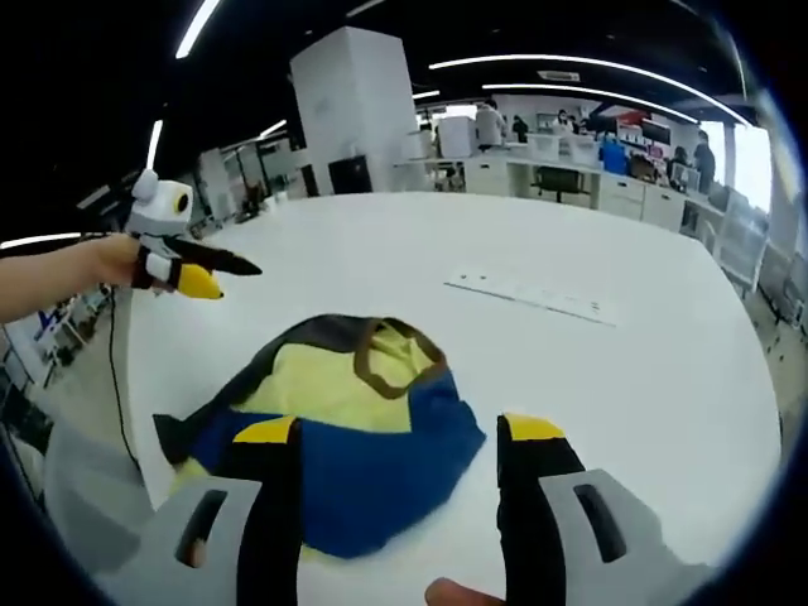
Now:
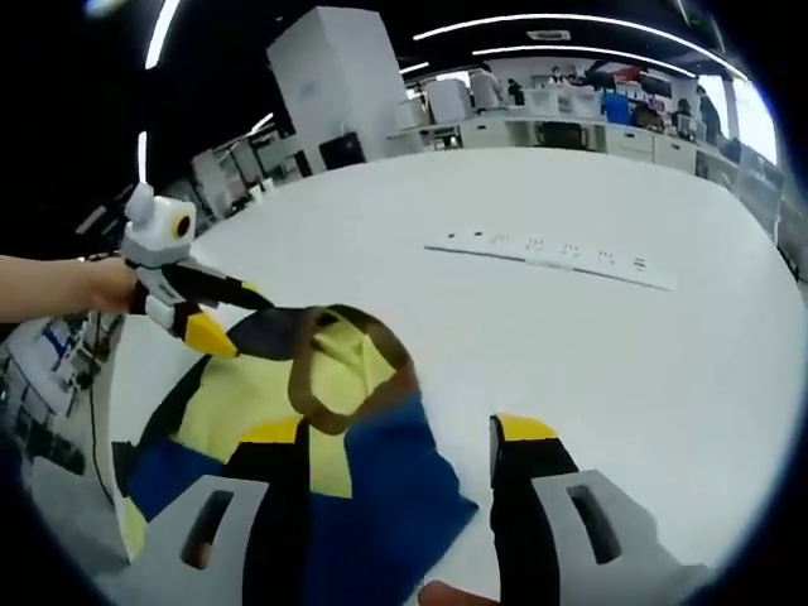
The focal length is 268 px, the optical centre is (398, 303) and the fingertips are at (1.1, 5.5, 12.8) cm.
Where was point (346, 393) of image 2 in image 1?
[399, 374]
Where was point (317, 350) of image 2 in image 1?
[371, 347]
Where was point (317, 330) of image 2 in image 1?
[373, 334]
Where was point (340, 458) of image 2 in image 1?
[399, 410]
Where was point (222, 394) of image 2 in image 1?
[299, 374]
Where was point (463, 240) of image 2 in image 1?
[471, 281]
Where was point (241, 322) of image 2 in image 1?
[305, 323]
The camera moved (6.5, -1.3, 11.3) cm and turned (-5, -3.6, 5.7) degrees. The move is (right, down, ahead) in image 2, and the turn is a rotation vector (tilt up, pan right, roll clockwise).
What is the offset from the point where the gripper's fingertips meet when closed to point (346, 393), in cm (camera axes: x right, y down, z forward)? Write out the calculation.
Same point in image 1: (399, 374)
Lens distortion: small
Without the rotation = (399, 374) rotated by (5, 3.6, -5.7) degrees = (421, 348)
Shift in x = 421 - 346 = 75 px
Pixels from centre = 421 - 398 = 23 px
Depth = (focal length × move right - pixels from centre × move ahead) / shift = (268 × 6.5 - 23 × 11.3) / 75 = (1742 - 259.9) / 75 = 1482.1 / 75 = 19.8 cm
Right of the camera ≈ -4.1 cm
Down from the camera ≈ 7.0 cm
From the fingertips = (right, down, depth) - fingertips = (-4.1, 7.0, 19.8) - (1.1, 5.5, 12.8) = (-5.2, 1.5, 7.0) cm
Between the fingers? no
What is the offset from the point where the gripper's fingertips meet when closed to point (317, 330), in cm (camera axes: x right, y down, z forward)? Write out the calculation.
Same point in image 1: (373, 334)
Lens distortion: small
Without the rotation = (373, 334) rotated by (5, 3.6, -5.7) degrees = (392, 312)
Shift in x = 392 - 317 = 75 px
Pixels from centre = 392 - 398 = -6 px
Depth = (focal length × move right - pixels from centre × move ahead) / shift = (268 × 6.5 - (-6) × 11.3) / 75 = (1742 - (-67.8)) / 75 = 1809.8 / 75 = 24.1 cm
Right of the camera ≈ -7.6 cm
Down from the camera ≈ 2.5 cm
From the fingertips = (right, down, depth) - fingertips = (-7.6, 2.5, 24.1) - (1.1, 5.5, 12.8) = (-8.7, -3.0, 11.3) cm
Between the fingers? no
